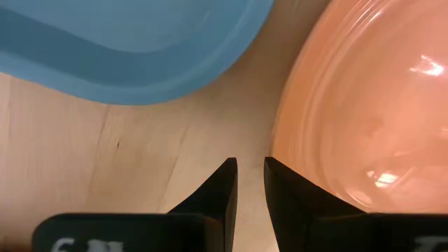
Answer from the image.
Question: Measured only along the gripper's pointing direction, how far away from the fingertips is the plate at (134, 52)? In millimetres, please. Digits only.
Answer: 21

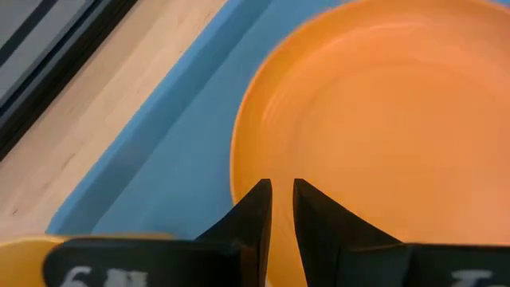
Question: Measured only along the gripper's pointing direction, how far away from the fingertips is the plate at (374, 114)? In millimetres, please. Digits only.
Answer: 105

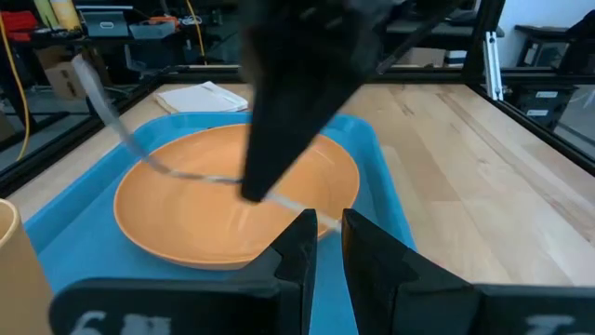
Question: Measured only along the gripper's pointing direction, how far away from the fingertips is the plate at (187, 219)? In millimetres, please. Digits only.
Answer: 181

